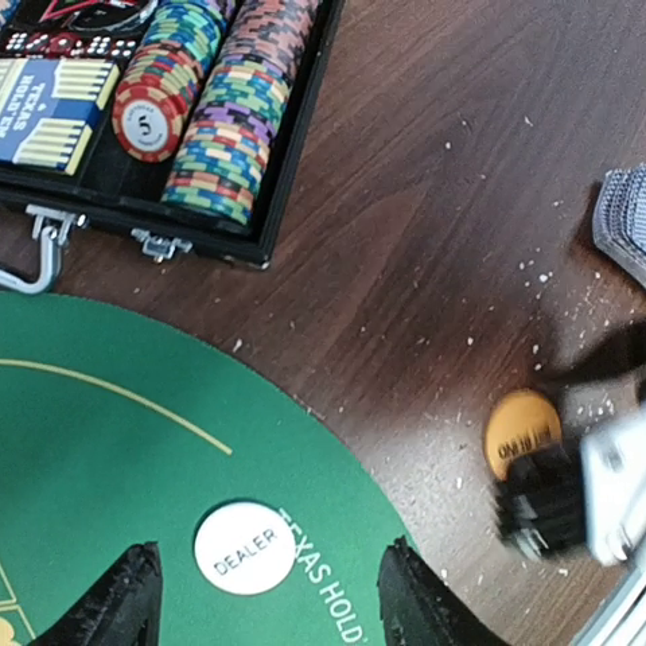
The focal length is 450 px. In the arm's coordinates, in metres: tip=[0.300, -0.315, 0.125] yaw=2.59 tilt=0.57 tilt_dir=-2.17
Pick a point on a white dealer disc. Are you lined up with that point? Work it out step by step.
White dealer disc: pixel (245, 541)
Spot straight below the gripper: (265, 479)
Error right in the picture: about -0.009 m
Error up in the picture: about -0.030 m
Picture right, in the arm's axes = (cos(yaw), sin(yaw)) = (cos(2.59), sin(2.59)) = (-0.852, 0.524)
Picture up, in the arm's axes = (-sin(yaw), cos(yaw)) = (-0.524, -0.852)
Move = error right * picture right + error up * picture up = -0.009 * (-0.852, 0.524) + (-0.030) * (-0.524, -0.852) = (0.023, 0.021) m
New position = tip + move = (0.300, -0.315) + (0.023, 0.021) = (0.323, -0.294) m
Distance to move = sqrt(0.023^2 + 0.021^2) = 0.031 m
Lined up (within 0.02 m)? 0.031 >= 0.02, so no
